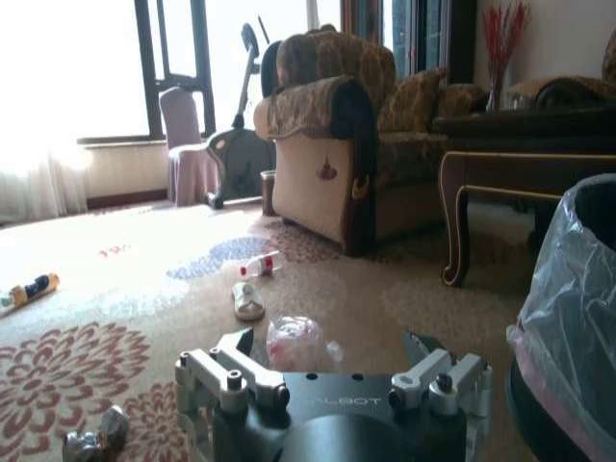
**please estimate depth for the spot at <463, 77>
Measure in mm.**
Around 3067 mm

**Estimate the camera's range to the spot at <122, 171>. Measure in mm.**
Around 3223 mm

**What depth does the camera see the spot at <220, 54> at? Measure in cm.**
Around 371.9 cm

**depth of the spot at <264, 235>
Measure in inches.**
Around 79.8 in

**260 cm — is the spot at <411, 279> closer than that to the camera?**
Yes

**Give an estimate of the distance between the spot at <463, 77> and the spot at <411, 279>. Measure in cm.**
Around 240.6 cm

